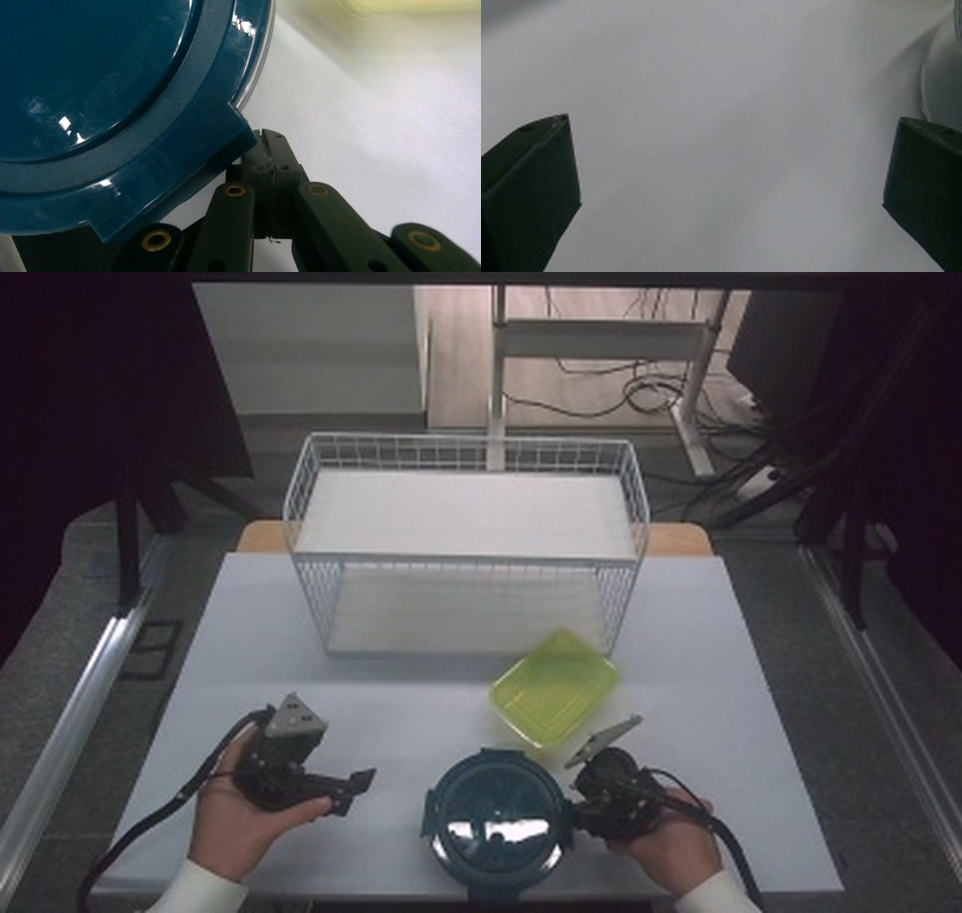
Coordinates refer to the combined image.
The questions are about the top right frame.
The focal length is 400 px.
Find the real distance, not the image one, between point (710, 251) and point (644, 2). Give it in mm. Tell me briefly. The actual distance between point (710, 251) and point (644, 2) is close to 135mm.
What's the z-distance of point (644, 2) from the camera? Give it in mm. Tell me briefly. Point (644, 2) is at a depth of 215mm.
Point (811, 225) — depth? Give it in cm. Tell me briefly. Point (811, 225) is at a depth of 17.5cm.
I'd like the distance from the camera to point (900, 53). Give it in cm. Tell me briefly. The depth of point (900, 53) is 22.2cm.
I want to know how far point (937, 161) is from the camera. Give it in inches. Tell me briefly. The distance from the camera to point (937, 161) is 3.5in.
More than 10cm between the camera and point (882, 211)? yes
